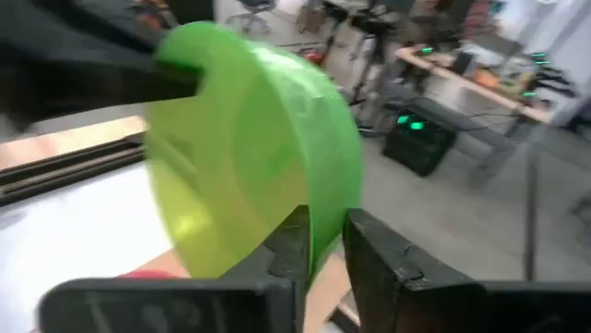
**Estimate, in the real 3D scene, the distance from the spot at <327, 168> to the spot at <389, 109>. Measure in m. Use a full sentence.**
The spot at <327, 168> and the spot at <389, 109> are 3.35 meters apart.

**Estimate, in the real 3D scene, the distance from the spot at <481, 87> to the spot at <395, 158>. Measure in m. Use a full sentence.**
The spot at <481, 87> and the spot at <395, 158> are 0.95 meters apart.

**Estimate, in the real 3D scene, the distance from the spot at <181, 168> to the spot at <473, 109>. Measure in m. Use a full sentence.**
The spot at <181, 168> and the spot at <473, 109> are 3.41 meters apart.

**When you look at this photo, can you tell me which of the two, the spot at <395, 158> or the spot at <452, 235>, is positioned farther away from the camera that took it? Use a full sentence.**
Between the spot at <395, 158> and the spot at <452, 235>, the one lying at greater depth is the spot at <395, 158>.

**Check which of the spot at <327, 168> and the spot at <473, 109> is farther from the camera. Use a full sentence.**
Between the spot at <327, 168> and the spot at <473, 109>, the one lying at greater depth is the spot at <473, 109>.

**the depth at the spot at <389, 109>, in m? Use a full sentence.**
Relative to the camera, the spot at <389, 109> sits at a depth of 3.23 meters.

**how far away is the spot at <181, 168> from the camera in this shot
Measure in m. Use a full sentence.**
The z-distance from the camera to the spot at <181, 168> is 0.18 meters.

